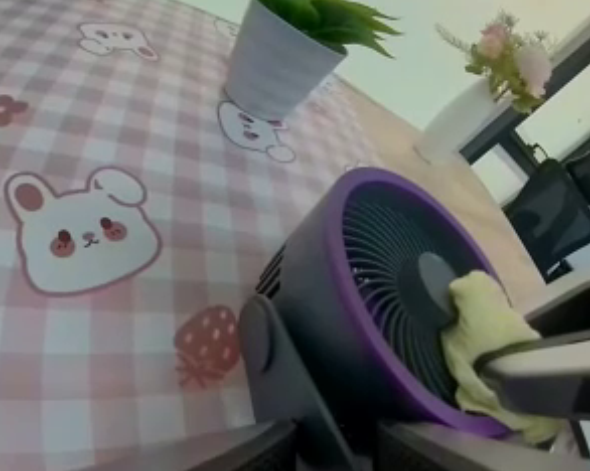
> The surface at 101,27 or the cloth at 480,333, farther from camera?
The surface at 101,27 is further away.
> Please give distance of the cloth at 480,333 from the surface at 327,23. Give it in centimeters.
About 27.8 centimeters.
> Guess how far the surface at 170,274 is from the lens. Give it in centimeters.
Depth: 16.2 centimeters.
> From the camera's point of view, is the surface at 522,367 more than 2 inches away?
Yes.
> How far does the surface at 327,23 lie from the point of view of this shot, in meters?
0.250 meters or so.
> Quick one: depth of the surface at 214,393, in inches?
It's about 5.3 inches away.
